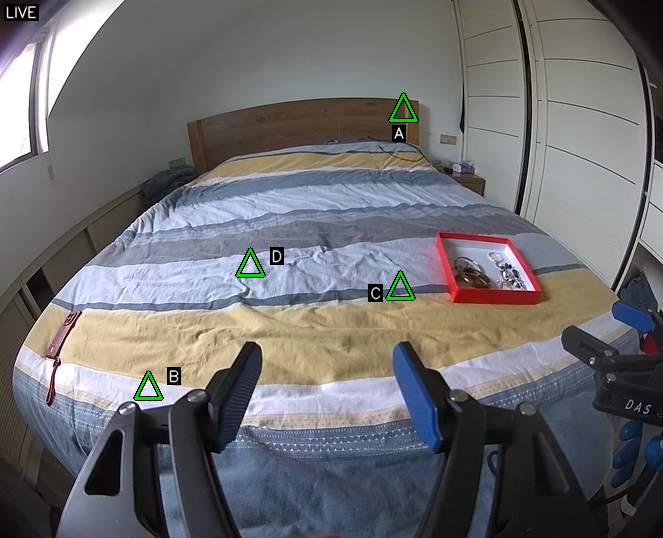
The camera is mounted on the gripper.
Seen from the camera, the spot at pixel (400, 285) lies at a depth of 47.7 centimetres.
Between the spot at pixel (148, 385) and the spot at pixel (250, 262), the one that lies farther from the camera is the spot at pixel (250, 262).
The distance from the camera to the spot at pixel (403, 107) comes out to 164.0 centimetres.
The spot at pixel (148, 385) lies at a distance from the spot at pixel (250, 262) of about 35.2 centimetres.
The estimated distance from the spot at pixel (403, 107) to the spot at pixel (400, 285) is 186.3 centimetres.
